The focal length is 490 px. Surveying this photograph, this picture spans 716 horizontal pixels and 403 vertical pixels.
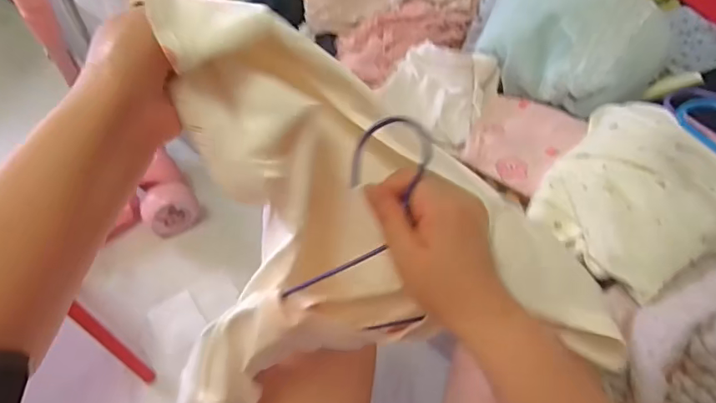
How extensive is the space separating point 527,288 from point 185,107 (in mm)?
262

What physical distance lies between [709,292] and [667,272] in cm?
4.6

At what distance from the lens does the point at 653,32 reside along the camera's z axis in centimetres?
69.0

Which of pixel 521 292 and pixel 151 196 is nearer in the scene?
pixel 521 292

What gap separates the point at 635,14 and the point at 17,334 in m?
0.77

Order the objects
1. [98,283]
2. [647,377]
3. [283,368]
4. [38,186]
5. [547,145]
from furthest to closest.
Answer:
[98,283]
[547,145]
[647,377]
[283,368]
[38,186]

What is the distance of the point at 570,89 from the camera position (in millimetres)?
664

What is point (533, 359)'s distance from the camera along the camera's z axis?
31.2cm

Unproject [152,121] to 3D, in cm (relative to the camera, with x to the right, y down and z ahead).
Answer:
(-11.9, -4.5, 28.3)

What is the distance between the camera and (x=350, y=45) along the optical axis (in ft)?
2.53

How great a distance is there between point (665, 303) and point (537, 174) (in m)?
0.21

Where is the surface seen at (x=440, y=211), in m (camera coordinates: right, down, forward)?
(0.050, 0.006, 0.298)

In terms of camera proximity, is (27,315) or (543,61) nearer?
(27,315)

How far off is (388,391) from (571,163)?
0.50 metres

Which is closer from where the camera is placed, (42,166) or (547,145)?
(42,166)

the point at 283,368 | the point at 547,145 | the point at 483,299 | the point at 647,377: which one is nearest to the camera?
the point at 483,299

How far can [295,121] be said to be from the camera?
310 mm

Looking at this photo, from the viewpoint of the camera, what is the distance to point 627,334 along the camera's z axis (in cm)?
50.6

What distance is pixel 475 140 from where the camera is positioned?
0.66m

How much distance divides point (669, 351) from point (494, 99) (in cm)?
39.6

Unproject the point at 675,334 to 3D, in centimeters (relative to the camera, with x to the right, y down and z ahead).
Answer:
(29.2, 12.2, 44.4)

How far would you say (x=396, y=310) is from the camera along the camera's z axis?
1.263 feet

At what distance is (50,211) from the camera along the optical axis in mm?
253
